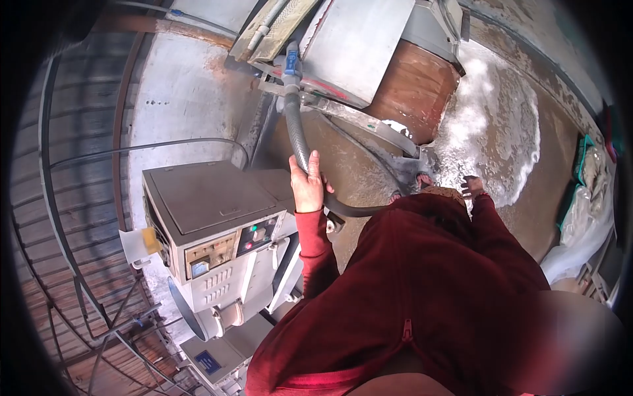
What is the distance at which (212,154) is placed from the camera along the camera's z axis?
1.657 meters

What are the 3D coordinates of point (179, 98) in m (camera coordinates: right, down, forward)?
(-1.043, -0.762, 1.080)

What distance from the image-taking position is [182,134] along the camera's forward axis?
1.250 m

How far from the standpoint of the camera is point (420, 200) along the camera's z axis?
1.325 feet

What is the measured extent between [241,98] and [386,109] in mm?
1275

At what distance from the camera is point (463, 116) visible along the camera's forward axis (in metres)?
0.941

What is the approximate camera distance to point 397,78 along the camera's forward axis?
2.877 feet

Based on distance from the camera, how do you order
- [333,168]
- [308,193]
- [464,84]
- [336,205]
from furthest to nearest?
1. [333,168]
2. [464,84]
3. [336,205]
4. [308,193]

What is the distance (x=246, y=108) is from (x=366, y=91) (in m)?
1.416

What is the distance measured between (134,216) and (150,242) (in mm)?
1135

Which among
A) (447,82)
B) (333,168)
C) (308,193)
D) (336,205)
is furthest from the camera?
(333,168)

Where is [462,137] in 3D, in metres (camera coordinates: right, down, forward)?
(0.862, -0.393, 0.968)

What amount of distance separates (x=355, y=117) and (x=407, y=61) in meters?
0.599

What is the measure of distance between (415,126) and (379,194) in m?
0.546

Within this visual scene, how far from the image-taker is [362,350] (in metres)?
0.143

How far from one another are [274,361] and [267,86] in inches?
39.22

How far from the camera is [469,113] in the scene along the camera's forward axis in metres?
0.913

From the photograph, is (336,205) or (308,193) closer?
(308,193)

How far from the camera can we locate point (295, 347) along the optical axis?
171mm

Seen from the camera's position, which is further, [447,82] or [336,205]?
[447,82]

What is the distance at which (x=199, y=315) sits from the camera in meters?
0.845

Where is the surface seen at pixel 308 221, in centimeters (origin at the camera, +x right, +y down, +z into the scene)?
(-2.1, 3.3, 33.6)

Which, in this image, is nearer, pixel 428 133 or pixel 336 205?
pixel 336 205
